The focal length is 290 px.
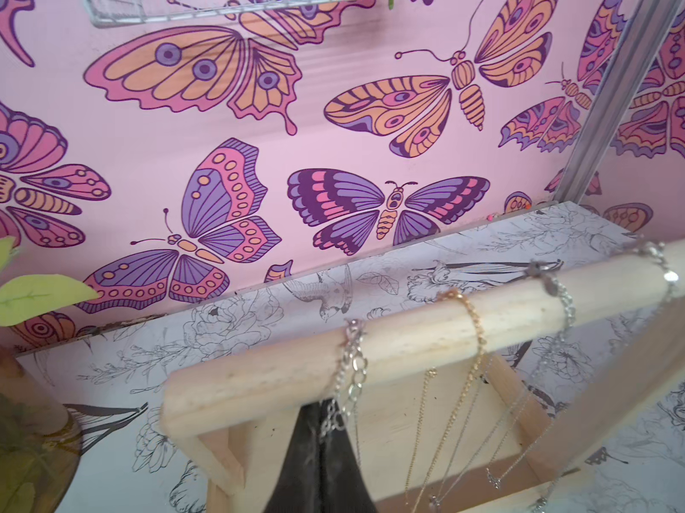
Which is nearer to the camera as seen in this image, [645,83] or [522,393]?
[522,393]

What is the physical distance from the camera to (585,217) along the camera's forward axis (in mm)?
563

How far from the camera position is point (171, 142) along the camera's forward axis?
12.70 inches

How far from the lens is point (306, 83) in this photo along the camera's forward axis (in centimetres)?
34.7

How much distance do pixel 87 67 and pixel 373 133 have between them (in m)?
0.334

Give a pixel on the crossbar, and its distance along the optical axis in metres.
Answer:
(413, 328), 0.100 metres

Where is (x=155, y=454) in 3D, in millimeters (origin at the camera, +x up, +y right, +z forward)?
(-188, -190, 280)

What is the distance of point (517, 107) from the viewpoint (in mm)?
486

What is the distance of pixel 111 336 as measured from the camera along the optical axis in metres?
0.380

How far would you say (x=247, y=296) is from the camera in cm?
43.3

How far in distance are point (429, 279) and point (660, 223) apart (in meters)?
0.416

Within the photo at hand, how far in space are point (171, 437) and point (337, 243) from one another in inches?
16.39

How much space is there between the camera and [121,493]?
10.09 inches

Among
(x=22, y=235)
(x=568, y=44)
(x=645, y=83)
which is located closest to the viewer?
(x=22, y=235)

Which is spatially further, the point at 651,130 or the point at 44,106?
the point at 651,130

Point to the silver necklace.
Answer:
[350,359]

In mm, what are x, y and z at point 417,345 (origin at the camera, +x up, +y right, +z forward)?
(-27, 24, 97)

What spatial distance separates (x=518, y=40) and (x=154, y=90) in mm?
484

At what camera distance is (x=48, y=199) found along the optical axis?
12.11 inches
